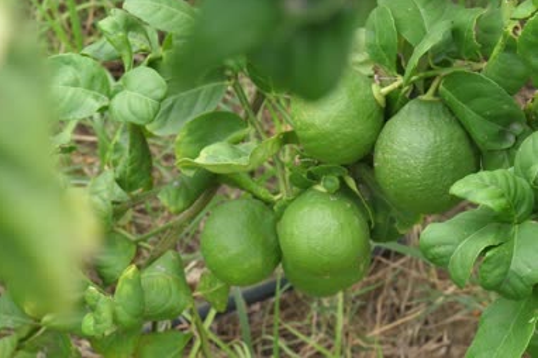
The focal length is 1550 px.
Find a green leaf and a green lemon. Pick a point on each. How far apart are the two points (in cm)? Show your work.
Green leaf: pixel (235, 155), depth ≈ 94.7 cm
Green lemon: pixel (423, 157), depth ≈ 89.0 cm
Offset in the image plane ≈ 10.6 cm
Depth offset = 94.7 - 89.0 = 5.7 cm
Total distance = √(offset in the image plane² + depth offset²) = √(10.6² + 5.7²) = 12.0 cm
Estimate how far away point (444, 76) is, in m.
0.907
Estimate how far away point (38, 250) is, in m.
0.415
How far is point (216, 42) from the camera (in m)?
0.420
